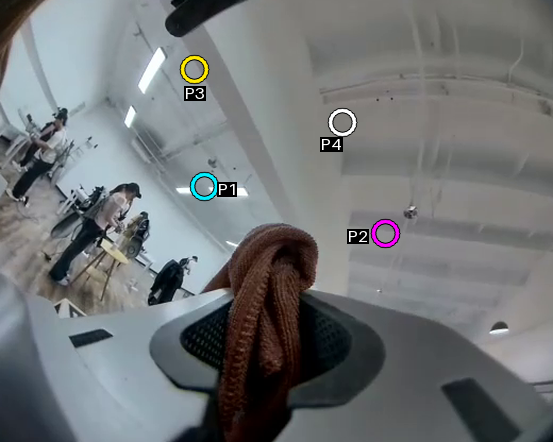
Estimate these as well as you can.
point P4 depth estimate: 2.1 m
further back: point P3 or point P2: point P2
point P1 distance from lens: 6.1 m
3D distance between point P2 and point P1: 6.4 m
